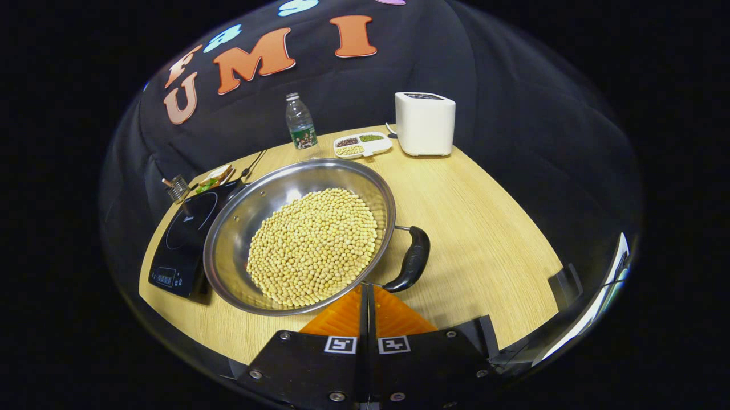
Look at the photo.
If you stretched a string from pixel (506, 145) straight to pixel (494, 131), how long would it be?
Options: 26 millimeters | 92 millimeters | 49 millimeters
Answer:
92 millimeters
What's the camera's distance to pixel (506, 145)?
Options: 572 millimeters | 313 millimeters | 1044 millimeters | 1908 millimeters
Answer:
572 millimeters
Is pixel (400, 182) less than 200 millimeters out from the lens?
Options: Yes | No
Answer:
No
Estimate how far pixel (400, 182) lies from pixel (510, 190) in the physical scene.
Options: 662 millimeters | 2346 millimeters | 4415 millimeters | 1246 millimeters
Answer:
662 millimeters
If I'm looking through this camera, how far away is pixel (494, 131)?
Options: 394 millimeters | 910 millimeters | 259 millimeters | 599 millimeters
Answer:
599 millimeters
How far back from the lens is pixel (236, 160)?
Options: 656 millimeters | 299 millimeters | 62 millimeters | 136 millimeters
Answer:
656 millimeters
Between pixel (510, 190) and pixel (439, 197), which is further from where the shot was taken?
Options: pixel (510, 190) | pixel (439, 197)
Answer:
pixel (510, 190)
Give the depth of pixel (454, 135) relative to the camera.
Options: 362 millimeters | 754 millimeters
Answer:
754 millimeters
